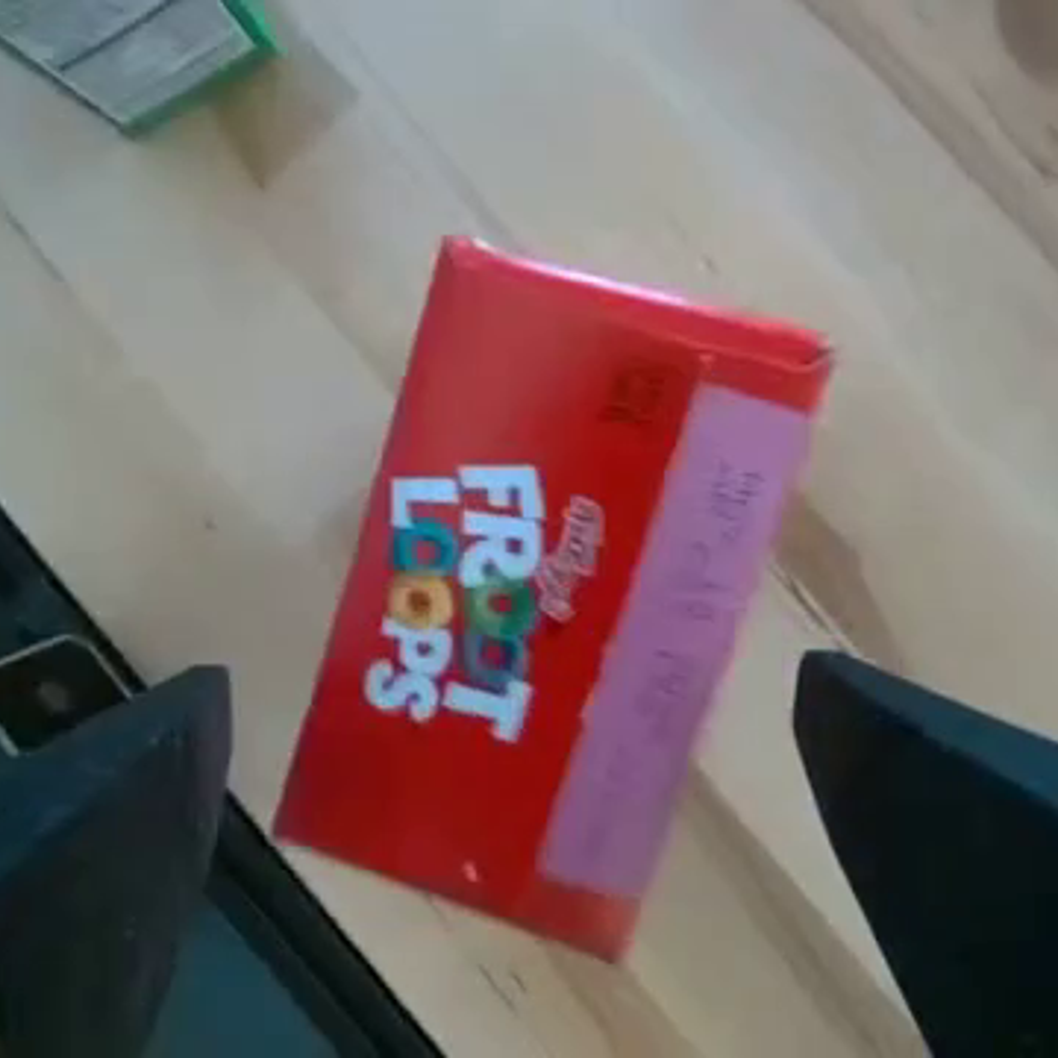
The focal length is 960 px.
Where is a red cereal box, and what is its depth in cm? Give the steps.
Pixel: (598, 439)
Endpoints: (463, 900), (640, 293)
Apparent size = √((640 − 463)² + (900 − 293)²) = 632 px
Physical size ≈ 6.9 cm
Distance = focal length × physical size ÷ apparent size = 960 × 6.9 ÷ 632 = 10.5 cm
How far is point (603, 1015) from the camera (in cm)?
22.9
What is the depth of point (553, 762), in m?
0.104
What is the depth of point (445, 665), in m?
0.105
